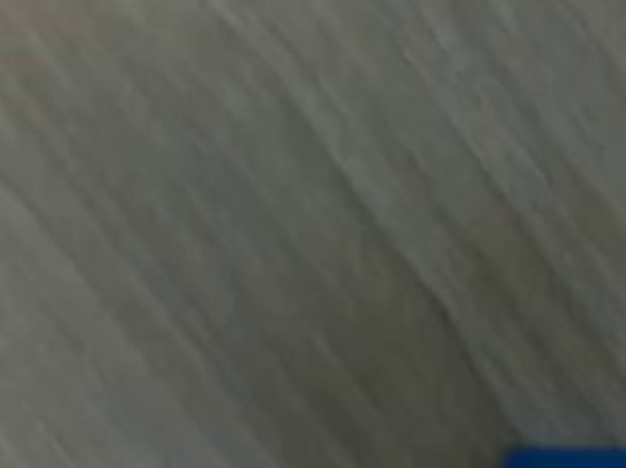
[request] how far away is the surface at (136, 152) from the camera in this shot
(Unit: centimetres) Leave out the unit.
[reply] 16.4
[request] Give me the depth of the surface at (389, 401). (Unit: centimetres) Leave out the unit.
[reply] 16.9
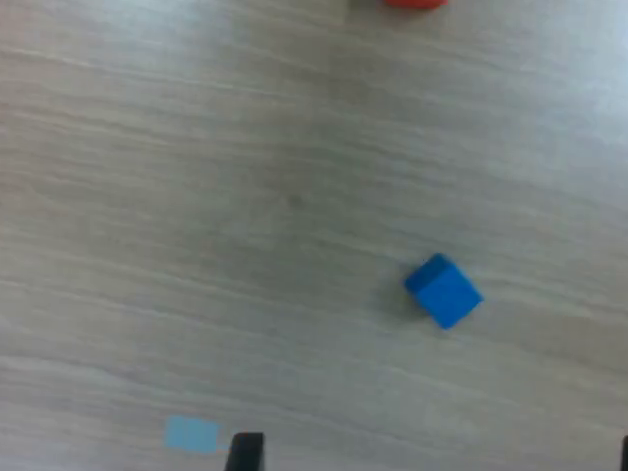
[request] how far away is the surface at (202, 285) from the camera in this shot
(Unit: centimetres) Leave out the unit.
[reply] 32.3
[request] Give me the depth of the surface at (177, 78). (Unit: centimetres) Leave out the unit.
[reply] 30.2
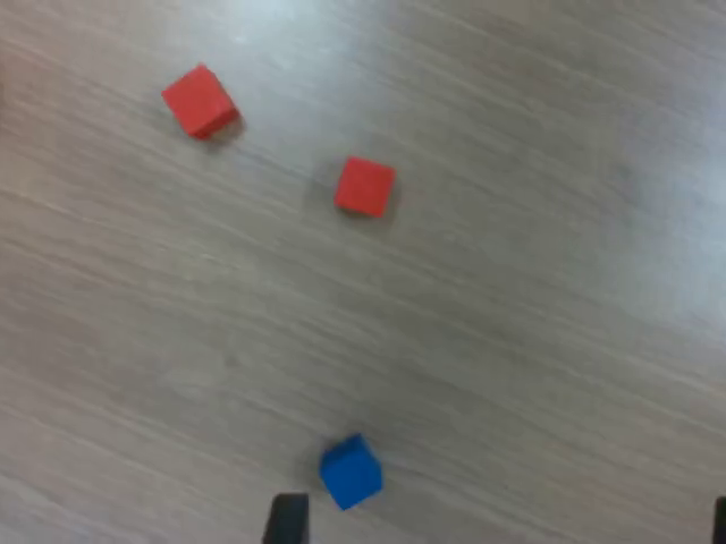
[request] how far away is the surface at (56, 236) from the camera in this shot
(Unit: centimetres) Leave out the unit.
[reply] 38.0
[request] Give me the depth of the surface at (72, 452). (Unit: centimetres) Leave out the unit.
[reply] 39.3
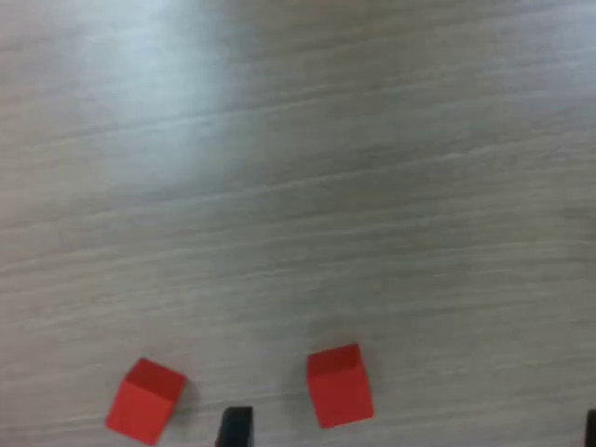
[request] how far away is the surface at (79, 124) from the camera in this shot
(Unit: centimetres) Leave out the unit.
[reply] 27.2
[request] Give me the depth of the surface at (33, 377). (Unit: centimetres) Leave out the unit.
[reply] 29.4
